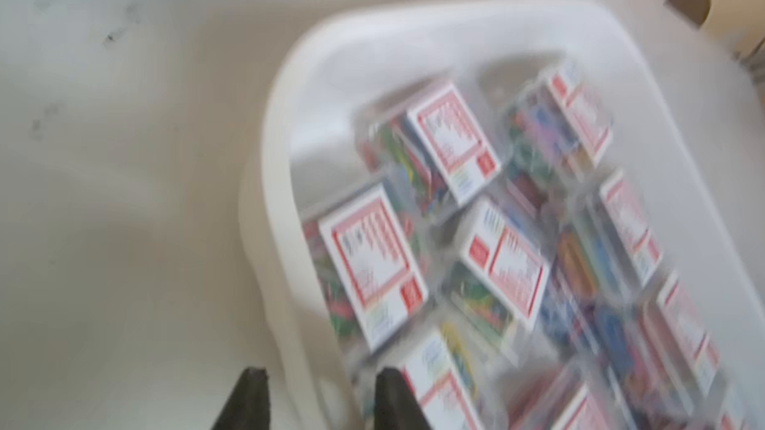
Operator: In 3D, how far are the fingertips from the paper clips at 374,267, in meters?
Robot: 0.049 meters
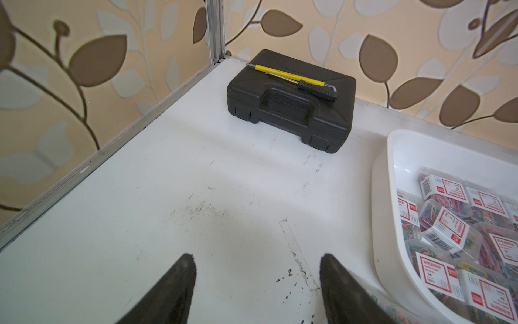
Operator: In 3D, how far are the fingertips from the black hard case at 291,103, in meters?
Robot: 0.298 meters
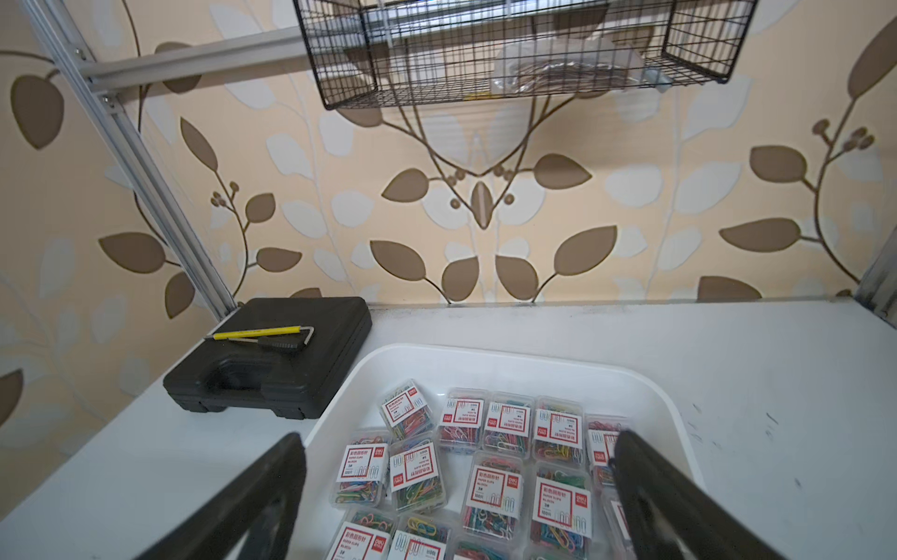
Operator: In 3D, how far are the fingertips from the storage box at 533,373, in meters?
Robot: 0.301 meters
